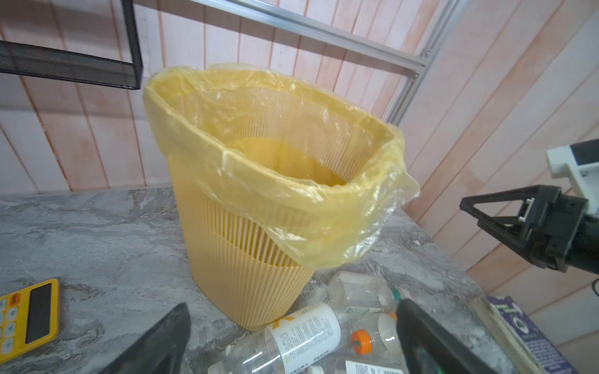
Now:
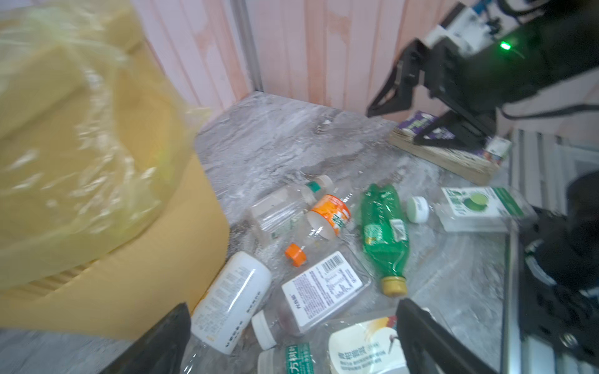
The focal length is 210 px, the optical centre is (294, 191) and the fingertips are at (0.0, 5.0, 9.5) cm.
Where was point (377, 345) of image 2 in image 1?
out of view
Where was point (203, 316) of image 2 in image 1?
[288, 336]
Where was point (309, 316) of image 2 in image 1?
out of view
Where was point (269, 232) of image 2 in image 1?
[349, 304]
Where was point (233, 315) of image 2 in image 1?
[306, 354]
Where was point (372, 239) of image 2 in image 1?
out of view
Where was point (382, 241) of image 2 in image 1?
out of view
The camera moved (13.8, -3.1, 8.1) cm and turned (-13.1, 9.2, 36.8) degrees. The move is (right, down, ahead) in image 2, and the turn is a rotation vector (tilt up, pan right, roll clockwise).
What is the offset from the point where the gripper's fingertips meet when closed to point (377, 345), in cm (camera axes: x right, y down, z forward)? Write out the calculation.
In image 1: out of view, so can't triangulate
Depth by eye ≈ 20.9 cm
Right of the camera ≈ 8.2 cm
Down from the camera ≈ 14.4 cm
Offset = (right, down, depth) - fingertips = (8.2, 14.4, 20.9) - (0.0, 5.0, 9.5) = (8.2, 9.4, 11.4) cm
Between the fingers? no
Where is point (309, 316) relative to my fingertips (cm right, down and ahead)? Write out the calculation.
In image 1: out of view, so can't triangulate
Depth by eye ≈ 24.8 cm
Right of the camera ≈ 1.8 cm
Down from the camera ≈ 13.8 cm
Offset = (right, down, depth) - fingertips = (1.8, 13.8, 24.8) - (0.0, 5.0, 9.5) = (1.8, 8.8, 15.3) cm
Between the fingers? no
